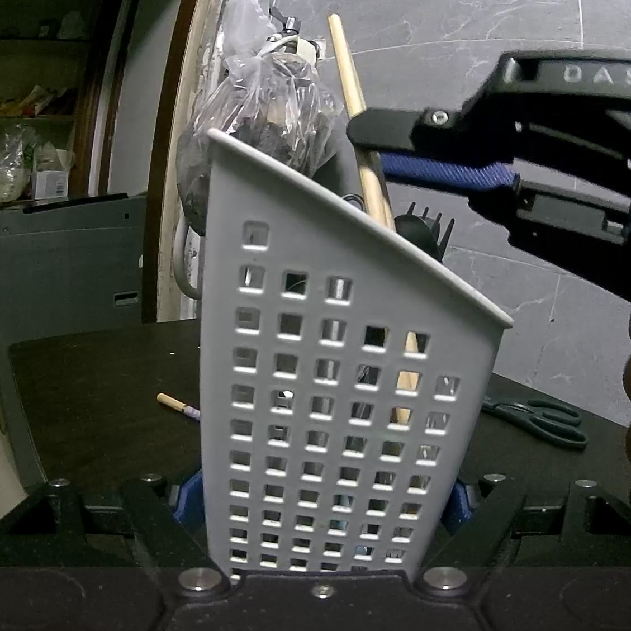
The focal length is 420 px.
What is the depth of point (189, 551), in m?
0.067
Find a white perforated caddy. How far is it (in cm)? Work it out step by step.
Position in the image: (332, 467)
Edges: (201, 352), (492, 365)
Span in the image = √((492 - 201)² + (365 - 352)²) = 291 px
Real span ≈ 6.6 cm
Distance = focal length × real span / span in the image = 420 × 6.6 / 291 = 9.5 cm
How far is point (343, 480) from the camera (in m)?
0.102
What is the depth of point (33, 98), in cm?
119.2
